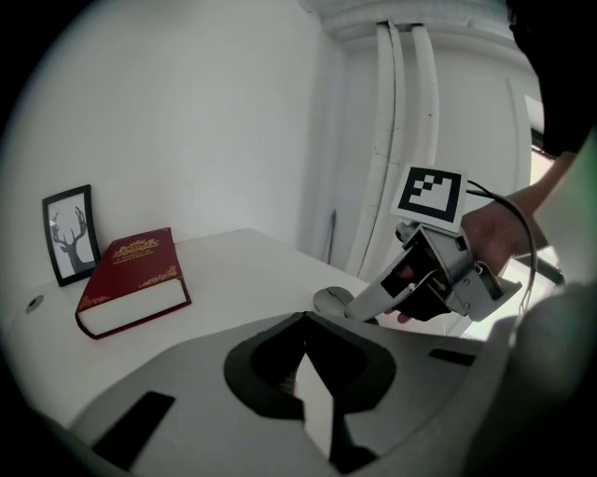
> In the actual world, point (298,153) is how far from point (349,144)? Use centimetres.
42.2 centimetres
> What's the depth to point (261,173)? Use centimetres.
47.7 centimetres
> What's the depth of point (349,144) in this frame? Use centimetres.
74.9 centimetres
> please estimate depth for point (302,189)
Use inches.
26.3 inches
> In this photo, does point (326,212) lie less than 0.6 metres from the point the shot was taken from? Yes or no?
no
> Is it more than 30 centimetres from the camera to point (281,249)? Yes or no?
yes
